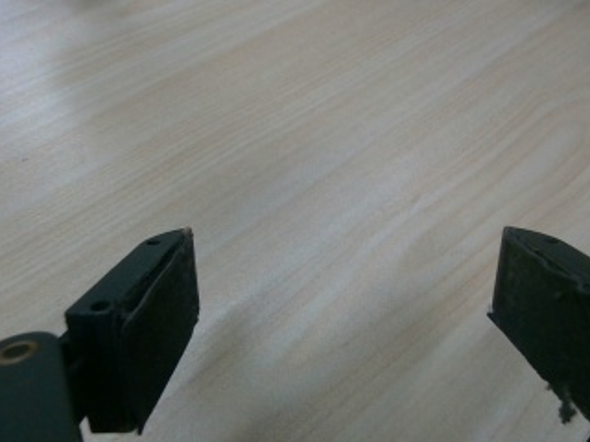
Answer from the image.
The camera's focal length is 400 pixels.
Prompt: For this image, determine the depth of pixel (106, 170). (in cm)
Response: 14.8 centimetres

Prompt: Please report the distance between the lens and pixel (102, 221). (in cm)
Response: 13.7 centimetres

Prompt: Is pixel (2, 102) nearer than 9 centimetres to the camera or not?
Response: no

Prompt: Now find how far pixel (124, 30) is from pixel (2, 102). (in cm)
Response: 6.1 centimetres

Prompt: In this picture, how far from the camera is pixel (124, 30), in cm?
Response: 19.1 centimetres

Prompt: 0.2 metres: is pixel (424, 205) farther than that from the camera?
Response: no

